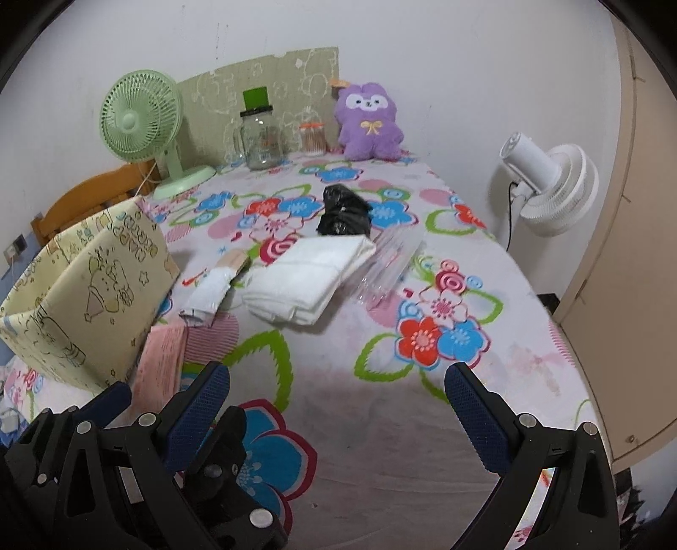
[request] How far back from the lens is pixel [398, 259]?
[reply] 19.9 centimetres
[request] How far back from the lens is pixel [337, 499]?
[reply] 9.9 centimetres
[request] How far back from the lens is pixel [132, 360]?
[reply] 15.9 centimetres
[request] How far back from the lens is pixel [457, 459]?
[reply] 10.7 centimetres
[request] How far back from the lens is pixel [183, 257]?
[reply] 27.4 centimetres
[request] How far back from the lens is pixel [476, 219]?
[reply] 28.8 centimetres
